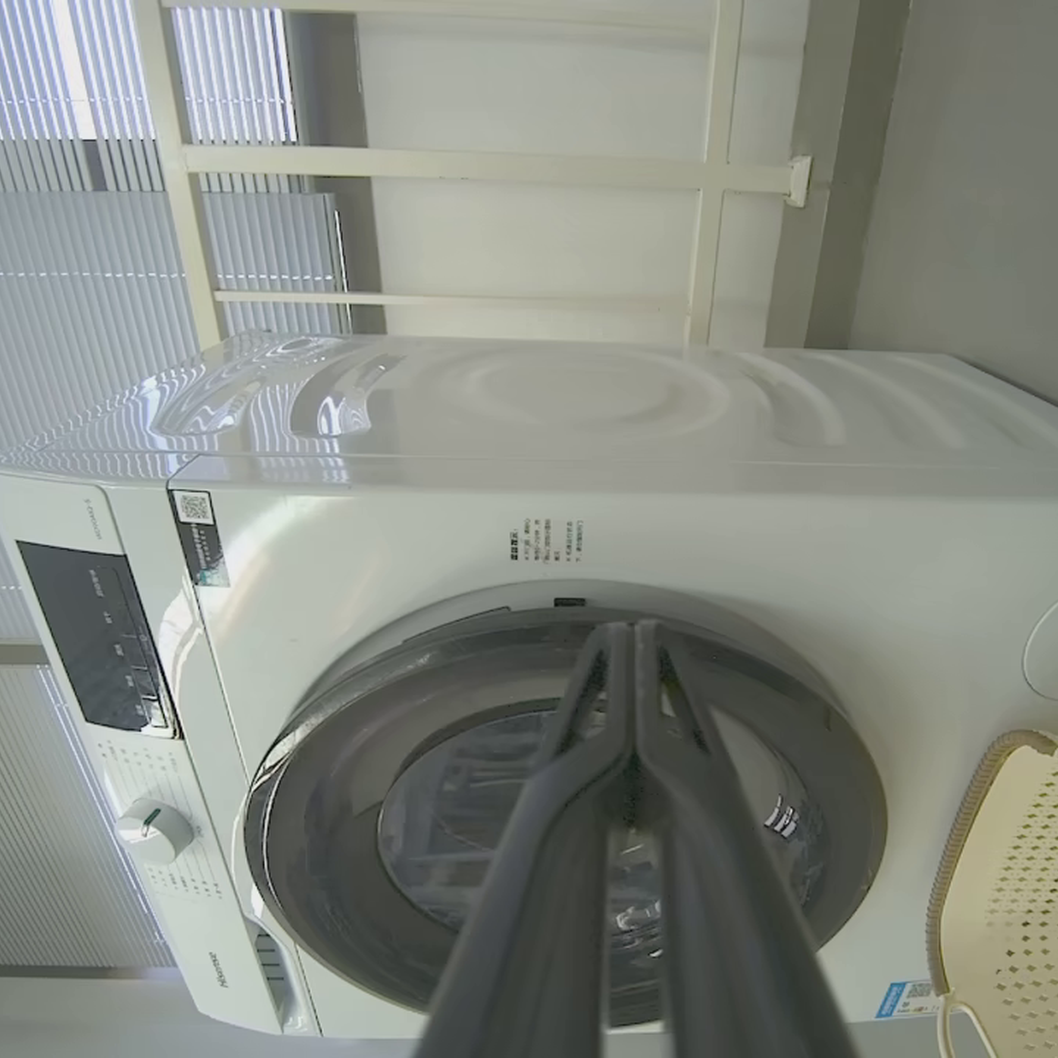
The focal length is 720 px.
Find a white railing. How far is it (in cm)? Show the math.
Pixel: (711, 178)
Endpoints: (162, 174), (809, 166)
Span in the image = sqrt((809 - 162)^2 + (174 - 166)^2) = 647 px
Physical span: about 86.9 cm
Depth = focal length * physical span / span in the image = 720 * 86.9 / 647 = 96.7 cm
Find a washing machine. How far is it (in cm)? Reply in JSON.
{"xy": [340, 526], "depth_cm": 42.7}
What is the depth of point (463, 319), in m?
1.090
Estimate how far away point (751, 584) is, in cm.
45.4
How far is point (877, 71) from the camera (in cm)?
92.2
